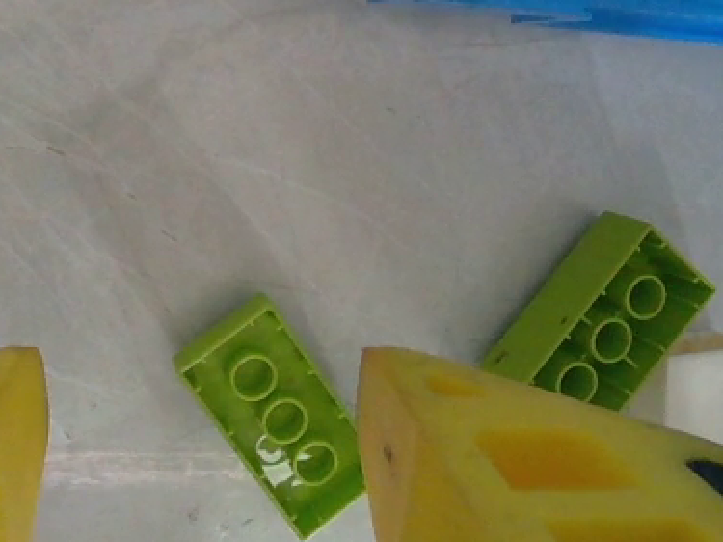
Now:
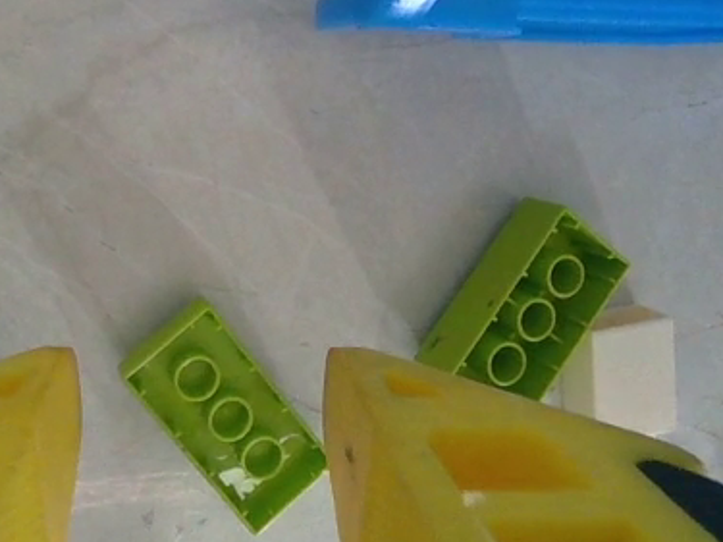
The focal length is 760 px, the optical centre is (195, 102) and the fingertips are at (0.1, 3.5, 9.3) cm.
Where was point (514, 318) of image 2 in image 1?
[588, 338]
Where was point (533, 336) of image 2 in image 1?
[606, 357]
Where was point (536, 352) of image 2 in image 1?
[609, 374]
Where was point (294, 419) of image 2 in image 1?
[349, 425]
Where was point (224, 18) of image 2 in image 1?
[302, 7]
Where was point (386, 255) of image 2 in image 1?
[454, 263]
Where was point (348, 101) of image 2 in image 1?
[425, 100]
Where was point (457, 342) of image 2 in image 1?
[525, 358]
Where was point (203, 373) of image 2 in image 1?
[260, 372]
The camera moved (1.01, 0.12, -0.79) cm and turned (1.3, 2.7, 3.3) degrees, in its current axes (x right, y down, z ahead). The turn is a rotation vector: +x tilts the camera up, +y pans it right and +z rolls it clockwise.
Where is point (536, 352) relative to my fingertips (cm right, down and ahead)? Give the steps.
In image 1: (609, 374)
Lens distortion: small
With the camera's turn undone = (609, 374) rotated by (-1.3, -2.7, -3.3) degrees = (582, 364)
Shift in x = 582 − 536 = 46 px
Pixels from centre = 582 − 195 = 387 px
Depth = (focal length × move right − pixels from centre × move ahead) ÷ shift = (760 × 1.01 − 387 × (-0.79)) ÷ 46 = (767.6 − (-305.73)) ÷ 46 = 1073.33 ÷ 46 = 23.3 cm
Right of the camera = (x − centre x) × depth ÷ focal length = (536 − 195) × 23.3 ÷ 760 = 10.5 cm
Down from the camera = (y − centre y) × depth ÷ focal length = (352 − 102) × 23.3 ÷ 760 = 7.7 cm
From the fingertips = (right, down, depth) − fingertips = (10.5, 7.7, 23.3) − (0.1, 3.5, 9.3) = (10.4, 4.2, 14.0) cm
If I closed now, would that point be between the fingertips? no
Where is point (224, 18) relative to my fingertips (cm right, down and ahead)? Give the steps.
In image 1: (302, 7)
Lens distortion: small
With the camera's turn undone = (302, 7) rotated by (-1.3, -2.7, -3.3) degrees = (260, 20)
Shift in x = 260 − 224 = 36 px
Pixels from centre = 260 − 195 = 65 px
Depth = (focal length × move right − pixels from centre × move ahead) ÷ shift = (760 × 1.01 − 65 × (-0.79)) ÷ 36 = (767.6 − (-51.35)) ÷ 36 = 818.95 ÷ 36 = 22.7 cm
Right of the camera = (x − centre x) × depth ÷ focal length = (224 − 195) × 22.7 ÷ 760 = 0.9 cm
Down from the camera = (y − centre y) × depth ÷ focal length = (18 − 102) × 22.7 ÷ 760 = -2.5 cm
From the fingertips = (right, down, depth) − fingertips = (0.9, -2.5, 22.7) − (0.1, 3.5, 9.3) = (0.8, -6.0, 13.4) cm
If I closed now, would that point be between the fingertips? no
